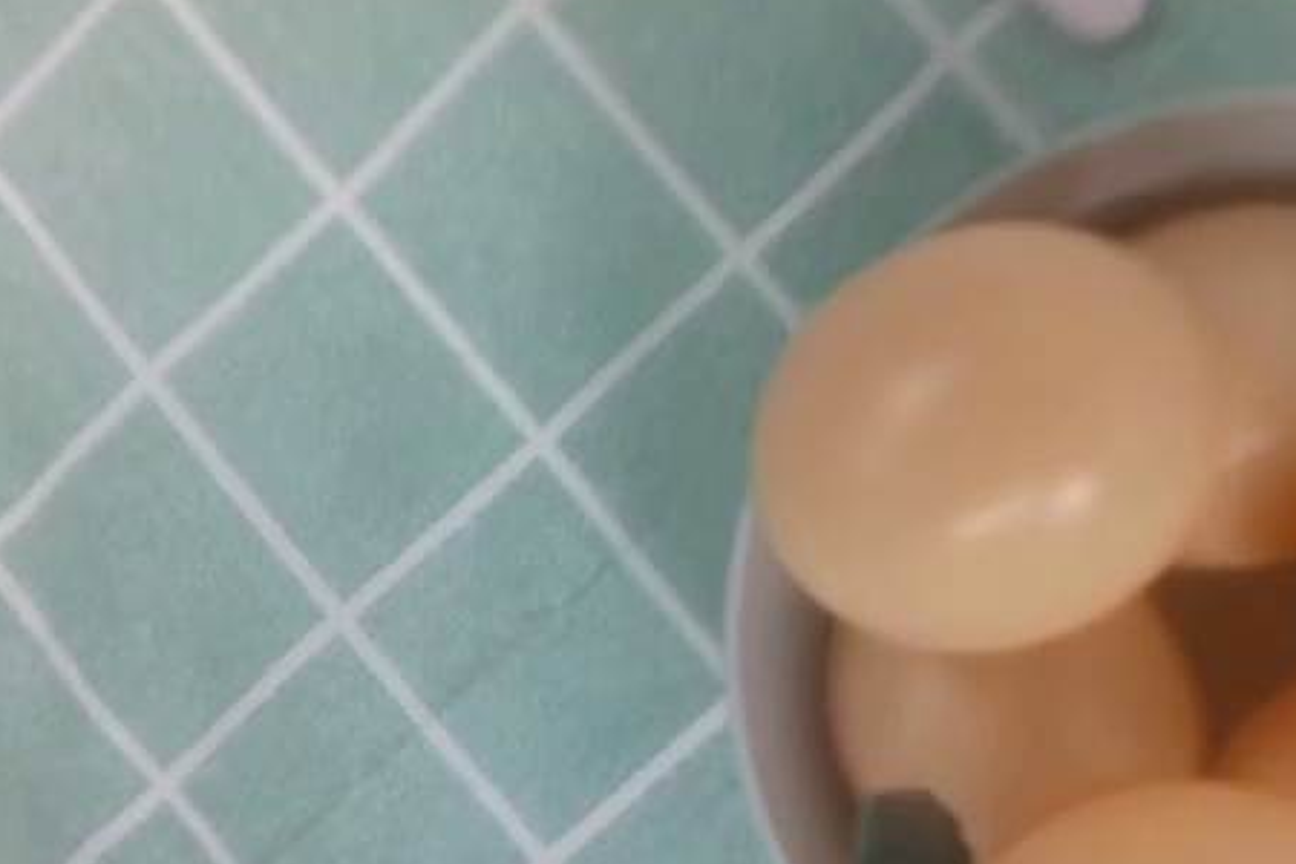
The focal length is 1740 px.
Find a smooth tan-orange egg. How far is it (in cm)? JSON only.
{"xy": [989, 421], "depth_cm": 16.8}
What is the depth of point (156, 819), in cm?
27.0
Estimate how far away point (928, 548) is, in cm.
17.3
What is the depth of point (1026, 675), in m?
0.195
